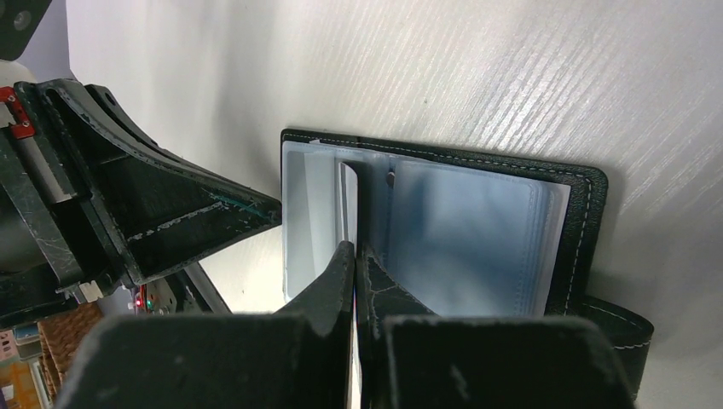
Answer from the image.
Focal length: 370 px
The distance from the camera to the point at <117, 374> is 3.1 centimetres.
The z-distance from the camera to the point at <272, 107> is 21.1 centimetres.
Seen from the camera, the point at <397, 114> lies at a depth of 15.5 centimetres.
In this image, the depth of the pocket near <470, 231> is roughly 14.1 centimetres.
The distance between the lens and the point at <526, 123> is 12.1 centimetres.
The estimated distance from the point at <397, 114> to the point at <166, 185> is 12.1 centimetres.
